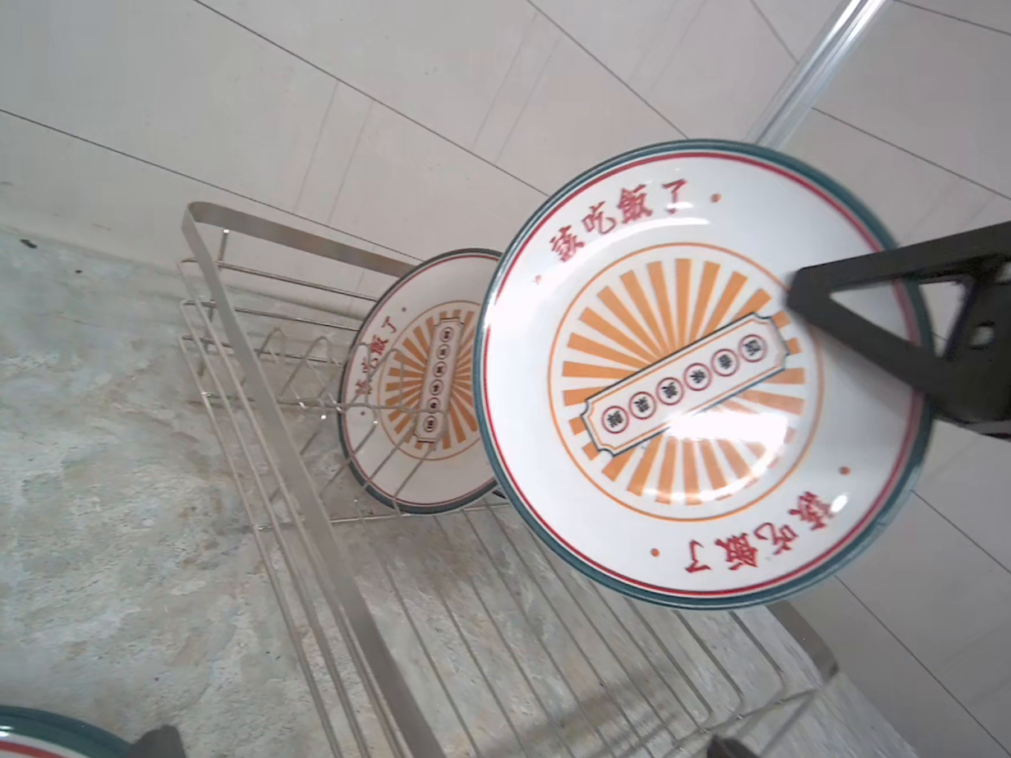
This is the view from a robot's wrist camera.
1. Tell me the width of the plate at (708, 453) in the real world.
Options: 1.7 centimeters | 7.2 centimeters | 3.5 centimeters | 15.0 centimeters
15.0 centimeters
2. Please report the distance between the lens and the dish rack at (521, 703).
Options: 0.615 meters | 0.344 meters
0.344 meters
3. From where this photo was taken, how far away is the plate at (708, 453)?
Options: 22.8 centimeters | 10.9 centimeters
22.8 centimeters
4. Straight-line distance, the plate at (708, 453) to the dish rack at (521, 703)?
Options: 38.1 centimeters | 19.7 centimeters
19.7 centimeters
